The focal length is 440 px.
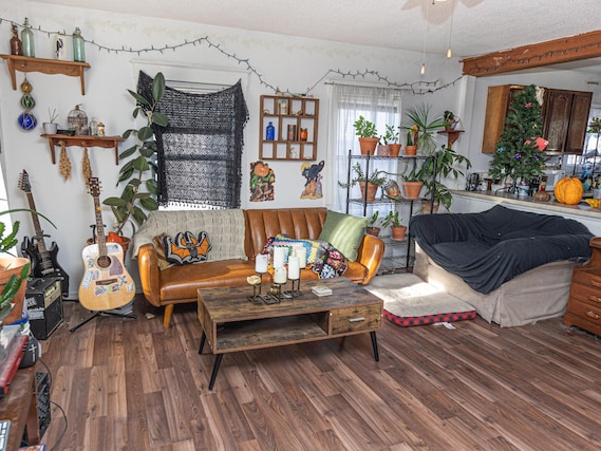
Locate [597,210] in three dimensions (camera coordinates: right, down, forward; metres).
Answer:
(2.61, -0.13, 3.90)

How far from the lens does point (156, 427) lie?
2179 millimetres

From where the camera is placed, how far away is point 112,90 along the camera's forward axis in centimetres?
386

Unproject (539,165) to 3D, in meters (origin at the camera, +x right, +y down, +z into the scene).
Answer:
(2.84, -0.72, 5.27)

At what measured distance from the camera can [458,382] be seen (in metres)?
2.70

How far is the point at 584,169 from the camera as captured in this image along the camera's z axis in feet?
21.8

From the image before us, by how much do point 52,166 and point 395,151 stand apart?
11.0ft

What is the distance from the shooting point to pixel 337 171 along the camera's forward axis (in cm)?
479

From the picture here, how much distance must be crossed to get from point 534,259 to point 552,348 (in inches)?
26.3

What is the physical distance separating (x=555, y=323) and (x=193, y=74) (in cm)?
386

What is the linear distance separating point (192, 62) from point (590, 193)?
4445 millimetres

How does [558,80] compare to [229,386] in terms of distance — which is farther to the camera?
[558,80]

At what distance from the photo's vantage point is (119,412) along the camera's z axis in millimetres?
2283

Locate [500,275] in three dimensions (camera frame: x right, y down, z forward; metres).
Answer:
(1.55, 0.39, 3.43)

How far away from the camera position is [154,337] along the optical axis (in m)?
3.21

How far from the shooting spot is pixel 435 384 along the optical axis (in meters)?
2.67

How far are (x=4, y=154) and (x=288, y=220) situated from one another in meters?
2.53

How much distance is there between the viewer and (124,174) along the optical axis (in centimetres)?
389

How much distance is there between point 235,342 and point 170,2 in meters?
2.68

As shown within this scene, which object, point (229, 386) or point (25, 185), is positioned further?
point (25, 185)

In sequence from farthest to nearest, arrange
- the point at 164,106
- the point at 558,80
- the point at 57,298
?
1. the point at 558,80
2. the point at 164,106
3. the point at 57,298

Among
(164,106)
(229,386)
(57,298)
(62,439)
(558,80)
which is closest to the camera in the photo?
(62,439)

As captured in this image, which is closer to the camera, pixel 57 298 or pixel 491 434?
pixel 491 434
